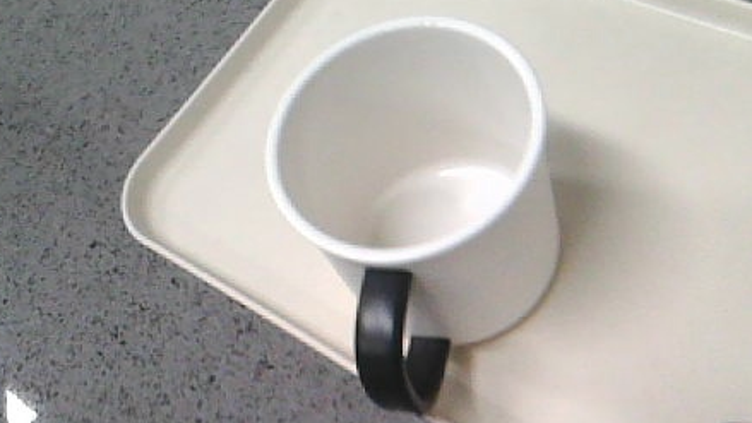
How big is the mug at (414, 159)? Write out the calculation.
True size ~ 12.1 cm
Opposite edges: (354, 33), (497, 333)
Size in the image = sqrt((497 - 354)**2 + (333 - 33)**2) = 332 px
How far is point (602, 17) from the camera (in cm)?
38.9
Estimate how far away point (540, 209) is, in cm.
28.0
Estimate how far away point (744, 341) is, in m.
0.307
